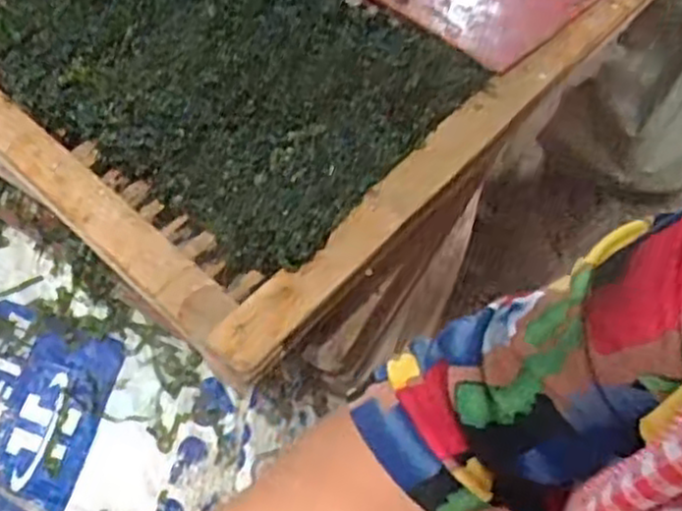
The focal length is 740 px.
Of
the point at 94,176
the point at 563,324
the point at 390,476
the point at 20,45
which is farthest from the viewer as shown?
the point at 20,45

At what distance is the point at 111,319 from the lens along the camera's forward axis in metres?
0.59

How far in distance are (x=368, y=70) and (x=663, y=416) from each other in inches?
14.73

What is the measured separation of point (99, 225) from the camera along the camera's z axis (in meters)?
0.47

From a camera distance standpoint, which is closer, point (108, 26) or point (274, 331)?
point (274, 331)

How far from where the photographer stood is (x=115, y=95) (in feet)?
1.75

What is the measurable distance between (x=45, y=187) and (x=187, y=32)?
0.577 ft

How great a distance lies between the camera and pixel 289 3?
23.82 inches

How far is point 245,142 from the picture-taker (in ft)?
1.71

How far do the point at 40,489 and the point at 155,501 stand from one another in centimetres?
8.9

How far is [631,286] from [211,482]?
1.210ft

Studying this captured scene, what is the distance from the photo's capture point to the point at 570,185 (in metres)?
1.63

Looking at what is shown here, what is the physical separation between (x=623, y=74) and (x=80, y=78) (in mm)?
1194

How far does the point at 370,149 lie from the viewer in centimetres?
53.1

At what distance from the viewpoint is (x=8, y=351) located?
580 millimetres

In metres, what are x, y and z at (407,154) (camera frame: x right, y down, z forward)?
(0.044, -0.074, 0.539)

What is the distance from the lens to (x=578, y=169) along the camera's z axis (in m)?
1.60

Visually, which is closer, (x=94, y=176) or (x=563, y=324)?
(x=563, y=324)

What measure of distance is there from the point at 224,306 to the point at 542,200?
1.29 metres

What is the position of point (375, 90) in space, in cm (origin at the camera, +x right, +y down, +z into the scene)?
(2.4, -12.6, 56.2)

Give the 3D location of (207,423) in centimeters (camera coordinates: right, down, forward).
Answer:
(-10.5, 12.6, 57.3)

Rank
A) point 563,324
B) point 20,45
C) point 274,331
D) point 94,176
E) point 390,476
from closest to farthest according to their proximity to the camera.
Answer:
point 563,324 → point 390,476 → point 274,331 → point 94,176 → point 20,45
